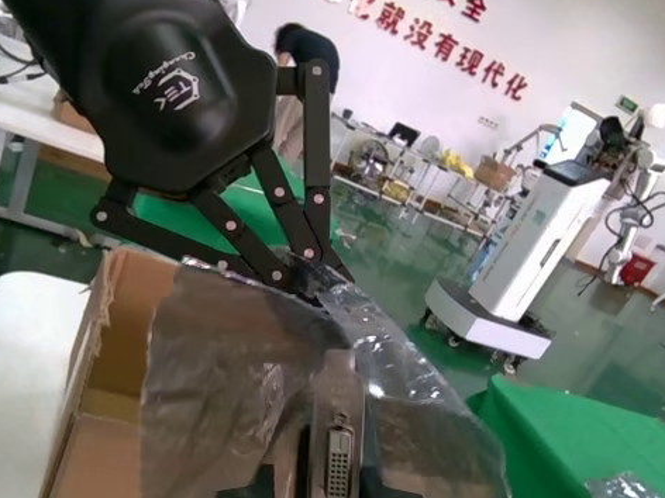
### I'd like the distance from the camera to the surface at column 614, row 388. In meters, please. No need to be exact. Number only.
3.9

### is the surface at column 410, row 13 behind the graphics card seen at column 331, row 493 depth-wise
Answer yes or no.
Yes

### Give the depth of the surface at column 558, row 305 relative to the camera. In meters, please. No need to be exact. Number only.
5.3

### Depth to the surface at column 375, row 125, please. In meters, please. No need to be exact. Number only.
6.0

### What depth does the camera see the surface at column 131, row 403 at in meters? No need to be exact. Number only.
0.6

